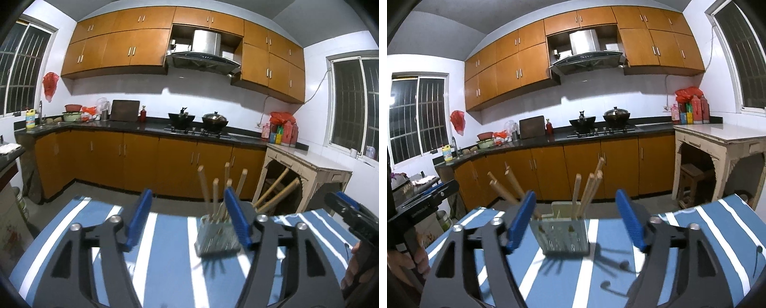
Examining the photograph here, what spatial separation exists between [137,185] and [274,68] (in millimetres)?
2268

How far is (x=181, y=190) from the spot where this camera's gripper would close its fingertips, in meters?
1.497

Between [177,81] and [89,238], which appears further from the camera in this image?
[177,81]

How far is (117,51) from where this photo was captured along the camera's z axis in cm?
128.4

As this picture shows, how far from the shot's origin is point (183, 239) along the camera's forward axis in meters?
0.367

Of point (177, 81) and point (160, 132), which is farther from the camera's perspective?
point (177, 81)

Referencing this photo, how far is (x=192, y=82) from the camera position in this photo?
179.8 centimetres

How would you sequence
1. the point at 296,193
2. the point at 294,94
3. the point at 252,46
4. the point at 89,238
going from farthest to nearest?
the point at 294,94 > the point at 252,46 > the point at 296,193 > the point at 89,238

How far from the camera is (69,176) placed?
1378mm

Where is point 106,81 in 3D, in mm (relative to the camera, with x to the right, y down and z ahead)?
(-1228, -1083, 1705)

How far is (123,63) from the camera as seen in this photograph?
52.75 inches

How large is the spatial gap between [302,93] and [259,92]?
710mm

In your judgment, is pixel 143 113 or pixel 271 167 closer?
pixel 271 167

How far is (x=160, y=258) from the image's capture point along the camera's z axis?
29.0cm

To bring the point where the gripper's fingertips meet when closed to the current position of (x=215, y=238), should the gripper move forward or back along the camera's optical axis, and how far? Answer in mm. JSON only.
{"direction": "forward", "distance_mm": 156}

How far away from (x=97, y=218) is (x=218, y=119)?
4.855 ft

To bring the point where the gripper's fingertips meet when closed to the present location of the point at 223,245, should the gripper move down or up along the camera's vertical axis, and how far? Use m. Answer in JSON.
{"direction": "down", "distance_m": 0.191}

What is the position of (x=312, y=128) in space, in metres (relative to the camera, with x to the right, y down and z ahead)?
(1.700, -0.360, 1.441)

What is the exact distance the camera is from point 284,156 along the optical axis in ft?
3.656

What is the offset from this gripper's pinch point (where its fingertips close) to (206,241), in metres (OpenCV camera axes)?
(0.039, 0.164, 0.158)

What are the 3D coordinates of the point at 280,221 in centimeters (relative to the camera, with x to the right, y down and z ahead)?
(37.6, 27.5, 46.6)

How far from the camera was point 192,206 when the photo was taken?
1546 mm

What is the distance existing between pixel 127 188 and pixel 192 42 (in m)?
1.914

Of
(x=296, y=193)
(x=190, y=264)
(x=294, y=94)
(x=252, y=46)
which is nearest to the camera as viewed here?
(x=190, y=264)

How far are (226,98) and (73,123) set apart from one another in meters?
2.099

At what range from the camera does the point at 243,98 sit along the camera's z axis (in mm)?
1883

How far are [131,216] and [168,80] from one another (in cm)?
200.1
